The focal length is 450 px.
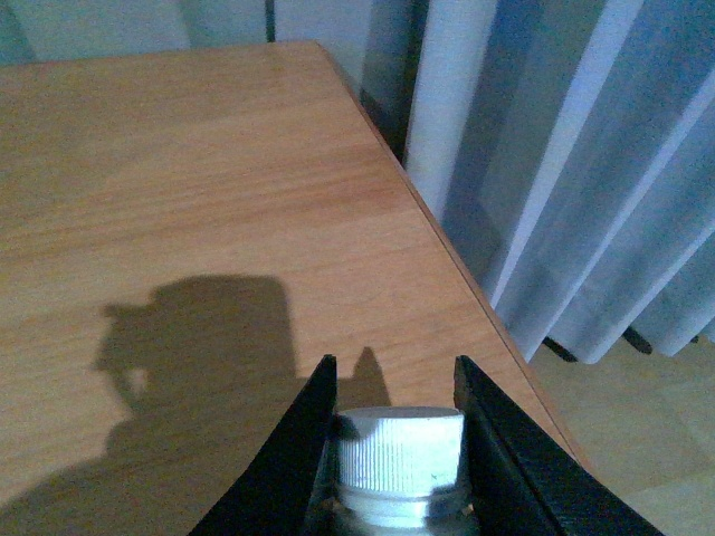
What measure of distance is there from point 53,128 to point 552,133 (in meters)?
0.334

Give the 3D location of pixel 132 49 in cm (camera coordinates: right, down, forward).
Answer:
(-16.1, -16.0, 31.4)

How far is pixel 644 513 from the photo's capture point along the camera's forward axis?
2.009 feet

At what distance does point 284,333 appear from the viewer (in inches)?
6.71

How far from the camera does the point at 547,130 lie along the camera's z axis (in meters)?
0.339

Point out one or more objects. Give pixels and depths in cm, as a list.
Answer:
- bottle [400,449]: 7.7 cm

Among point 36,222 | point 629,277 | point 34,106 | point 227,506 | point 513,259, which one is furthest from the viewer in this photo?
point 629,277

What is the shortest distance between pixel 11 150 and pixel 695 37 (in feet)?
1.523

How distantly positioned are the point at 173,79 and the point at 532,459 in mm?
318

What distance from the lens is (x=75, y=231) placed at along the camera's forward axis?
7.90 inches

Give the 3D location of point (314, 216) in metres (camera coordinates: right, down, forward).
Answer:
(-0.021, -0.028, 0.218)

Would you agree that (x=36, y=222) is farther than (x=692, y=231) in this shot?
No

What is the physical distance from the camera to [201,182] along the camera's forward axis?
0.752ft

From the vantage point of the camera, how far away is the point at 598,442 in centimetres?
67.2

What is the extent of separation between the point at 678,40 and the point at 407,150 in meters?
0.224

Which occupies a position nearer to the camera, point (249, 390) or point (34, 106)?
point (249, 390)

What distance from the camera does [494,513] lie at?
7.8cm

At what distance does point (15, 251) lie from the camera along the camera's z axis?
0.190m
